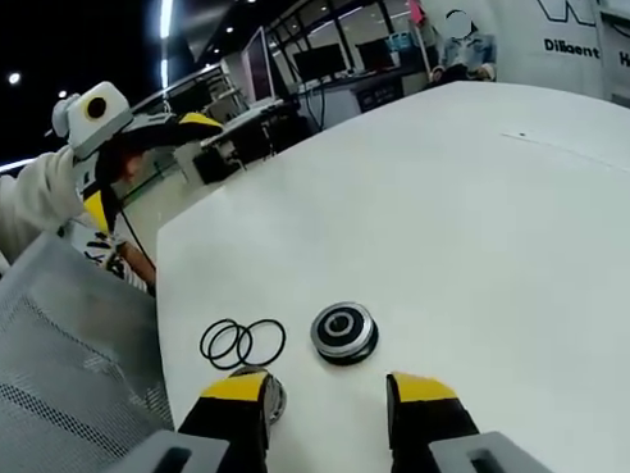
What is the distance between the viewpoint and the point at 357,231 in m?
0.274

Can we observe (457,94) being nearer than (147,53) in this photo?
Yes

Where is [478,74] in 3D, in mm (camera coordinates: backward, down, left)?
(-1381, -1137, -1117)

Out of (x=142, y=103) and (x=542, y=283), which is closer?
(x=542, y=283)

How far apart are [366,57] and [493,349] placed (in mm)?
3637

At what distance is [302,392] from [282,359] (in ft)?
0.109

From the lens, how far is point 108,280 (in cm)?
27.6

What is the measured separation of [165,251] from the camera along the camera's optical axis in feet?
1.398

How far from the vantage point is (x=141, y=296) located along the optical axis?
0.314 metres

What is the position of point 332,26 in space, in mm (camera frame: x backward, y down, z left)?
(-3416, -3412, -254)

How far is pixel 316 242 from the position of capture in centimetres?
28.3

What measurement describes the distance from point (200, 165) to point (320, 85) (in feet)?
7.128

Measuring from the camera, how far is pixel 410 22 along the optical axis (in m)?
1.788

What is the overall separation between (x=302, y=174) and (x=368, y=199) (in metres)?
0.180

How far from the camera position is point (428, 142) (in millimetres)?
408

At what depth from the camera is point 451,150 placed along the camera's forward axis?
0.356 m

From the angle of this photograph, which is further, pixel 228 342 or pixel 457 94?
pixel 457 94
